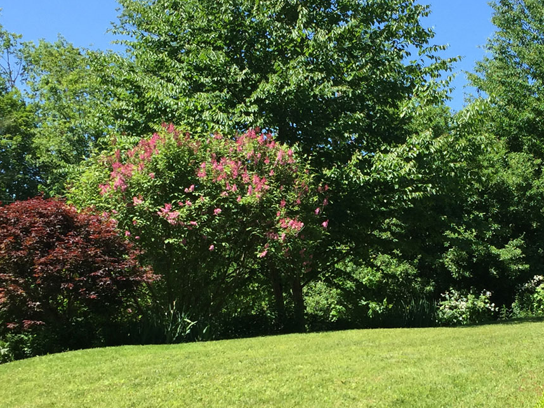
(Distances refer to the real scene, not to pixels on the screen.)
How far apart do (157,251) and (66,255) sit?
196 centimetres

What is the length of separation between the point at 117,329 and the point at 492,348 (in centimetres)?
636

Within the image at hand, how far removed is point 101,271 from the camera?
11.9 meters

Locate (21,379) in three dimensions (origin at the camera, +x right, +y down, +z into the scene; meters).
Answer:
(-3.12, 2.23, 9.11)

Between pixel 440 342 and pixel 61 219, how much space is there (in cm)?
649

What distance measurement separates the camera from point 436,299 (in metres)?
17.4

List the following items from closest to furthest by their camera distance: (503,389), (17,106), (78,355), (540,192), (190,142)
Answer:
(503,389) < (78,355) < (190,142) < (540,192) < (17,106)

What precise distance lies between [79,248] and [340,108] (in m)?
6.12

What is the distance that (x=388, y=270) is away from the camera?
1699 cm

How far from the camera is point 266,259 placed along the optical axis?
13.9 meters

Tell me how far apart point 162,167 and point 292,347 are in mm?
4336

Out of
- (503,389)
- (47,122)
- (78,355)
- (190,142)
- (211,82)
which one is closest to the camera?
(503,389)

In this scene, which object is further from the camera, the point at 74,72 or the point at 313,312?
the point at 74,72

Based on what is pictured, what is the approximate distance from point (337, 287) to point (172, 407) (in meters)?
10.4

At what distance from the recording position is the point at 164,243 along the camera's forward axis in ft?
42.5

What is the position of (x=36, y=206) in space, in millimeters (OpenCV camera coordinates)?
(-3826, 64, 12043)

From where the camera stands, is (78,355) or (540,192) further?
(540,192)

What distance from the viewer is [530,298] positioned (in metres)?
17.4

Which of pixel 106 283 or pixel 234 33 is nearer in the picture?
pixel 106 283

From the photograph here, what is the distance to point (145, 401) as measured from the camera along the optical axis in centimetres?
747

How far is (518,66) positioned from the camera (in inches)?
866

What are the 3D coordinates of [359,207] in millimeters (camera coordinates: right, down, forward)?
(1886, 74, 14822)

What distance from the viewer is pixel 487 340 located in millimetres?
10456
